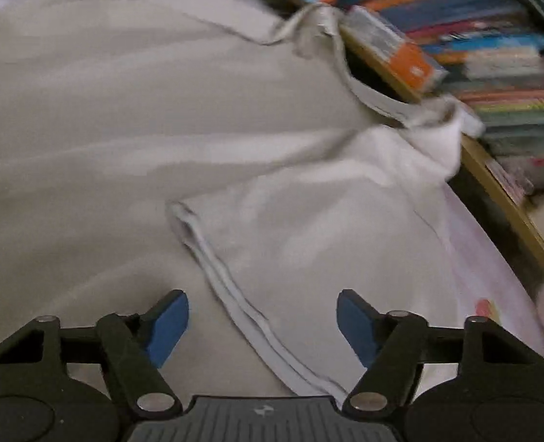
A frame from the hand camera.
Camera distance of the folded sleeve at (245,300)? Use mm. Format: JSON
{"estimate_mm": 203}

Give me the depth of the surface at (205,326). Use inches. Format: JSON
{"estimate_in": 7.2}

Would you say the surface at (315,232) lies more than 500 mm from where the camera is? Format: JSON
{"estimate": false}

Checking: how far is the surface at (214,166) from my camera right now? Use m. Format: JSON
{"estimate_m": 0.256}

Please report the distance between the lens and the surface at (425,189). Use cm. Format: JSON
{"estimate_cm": 35.6}

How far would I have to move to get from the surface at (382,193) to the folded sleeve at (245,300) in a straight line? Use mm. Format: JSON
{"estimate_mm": 180}

